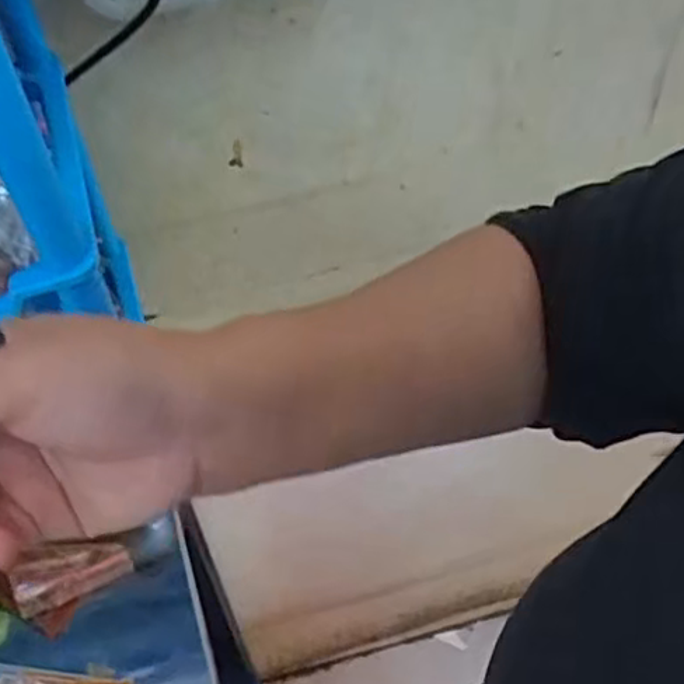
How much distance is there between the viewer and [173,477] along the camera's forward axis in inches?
10.68

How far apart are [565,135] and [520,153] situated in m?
0.040

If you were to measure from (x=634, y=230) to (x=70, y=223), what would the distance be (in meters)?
0.231

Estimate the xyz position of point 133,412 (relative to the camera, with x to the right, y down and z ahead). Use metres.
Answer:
(-0.063, 0.022, 0.256)

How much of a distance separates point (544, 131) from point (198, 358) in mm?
493

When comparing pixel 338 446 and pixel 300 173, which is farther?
pixel 300 173

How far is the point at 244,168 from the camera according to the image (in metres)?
0.618

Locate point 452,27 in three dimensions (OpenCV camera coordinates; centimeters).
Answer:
(6.9, -19.9, 58.3)

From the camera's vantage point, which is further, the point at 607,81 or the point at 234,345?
the point at 607,81

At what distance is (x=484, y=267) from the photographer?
0.352 m

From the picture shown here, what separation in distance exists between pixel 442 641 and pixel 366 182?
89.7 centimetres

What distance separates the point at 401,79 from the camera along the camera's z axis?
23.40 inches

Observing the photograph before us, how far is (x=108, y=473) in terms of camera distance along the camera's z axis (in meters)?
0.268

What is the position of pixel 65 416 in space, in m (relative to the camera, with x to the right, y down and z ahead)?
(-0.082, 0.022, 0.249)

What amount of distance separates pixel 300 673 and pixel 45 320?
3.694ft

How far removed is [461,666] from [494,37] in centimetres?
102.4

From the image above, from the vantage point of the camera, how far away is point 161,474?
0.879 ft

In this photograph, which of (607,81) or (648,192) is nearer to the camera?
(648,192)

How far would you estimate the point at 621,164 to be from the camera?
0.750 m

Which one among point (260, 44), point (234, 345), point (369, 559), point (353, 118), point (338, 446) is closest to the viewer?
point (234, 345)

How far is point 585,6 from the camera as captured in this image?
0.625 meters

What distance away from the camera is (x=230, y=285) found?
69.1 centimetres

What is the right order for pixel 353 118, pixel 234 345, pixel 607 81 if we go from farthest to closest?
pixel 607 81 > pixel 353 118 > pixel 234 345
